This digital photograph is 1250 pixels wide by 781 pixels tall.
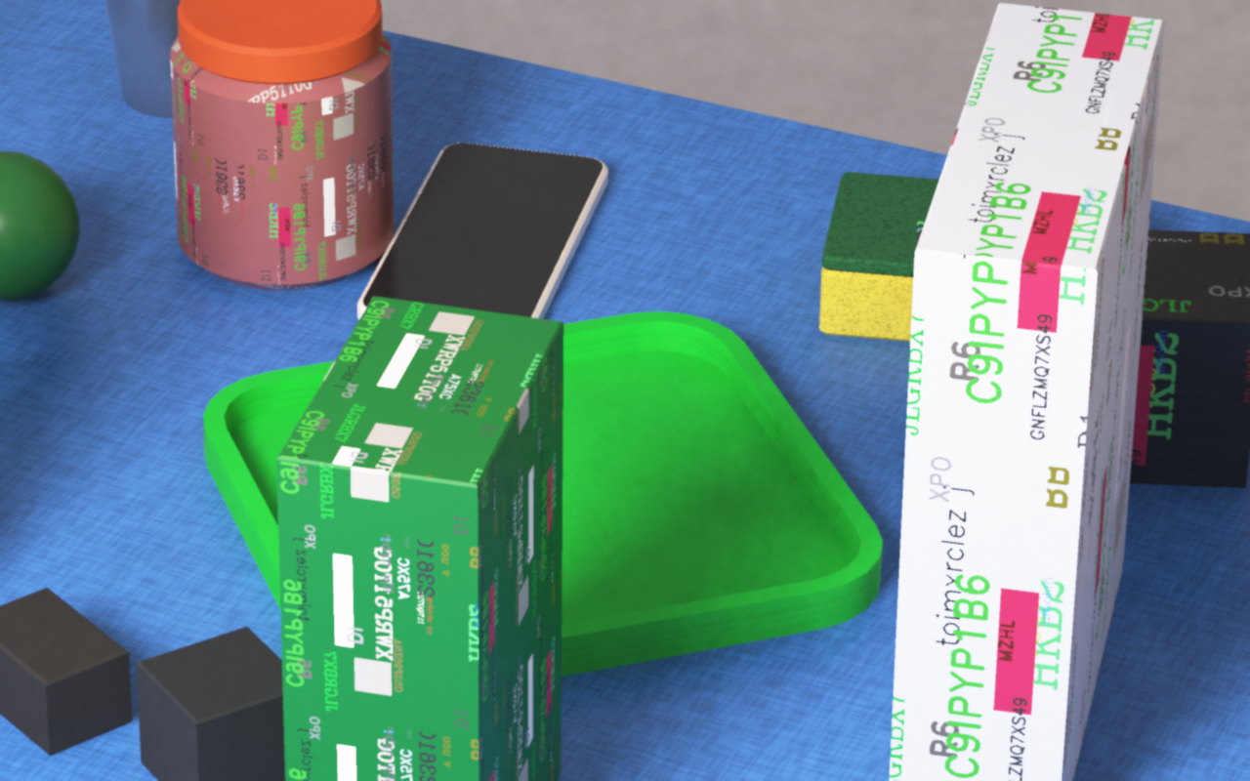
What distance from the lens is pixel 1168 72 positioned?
11.752 ft

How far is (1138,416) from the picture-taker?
1742mm

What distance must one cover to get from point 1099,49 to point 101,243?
1.580 ft

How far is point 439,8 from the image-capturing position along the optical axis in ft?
12.002

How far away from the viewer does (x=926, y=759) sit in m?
1.556

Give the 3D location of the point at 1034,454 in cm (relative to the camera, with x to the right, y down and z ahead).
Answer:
(12.5, 1.9, 149.1)

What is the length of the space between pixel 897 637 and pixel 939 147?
1963 millimetres

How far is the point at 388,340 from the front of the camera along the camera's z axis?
149.8 cm

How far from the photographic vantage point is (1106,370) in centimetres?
153.5

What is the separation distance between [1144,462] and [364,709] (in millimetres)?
387

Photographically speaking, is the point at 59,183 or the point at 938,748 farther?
the point at 59,183

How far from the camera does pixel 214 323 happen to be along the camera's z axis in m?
1.848

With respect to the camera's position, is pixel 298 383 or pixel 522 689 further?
pixel 298 383

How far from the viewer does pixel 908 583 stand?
1.524 meters

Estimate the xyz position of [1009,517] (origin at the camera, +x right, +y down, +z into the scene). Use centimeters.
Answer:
(11.8, 3.9, 150.4)

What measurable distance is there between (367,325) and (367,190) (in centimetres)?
35.9

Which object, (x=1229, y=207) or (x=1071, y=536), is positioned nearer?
(x=1071, y=536)
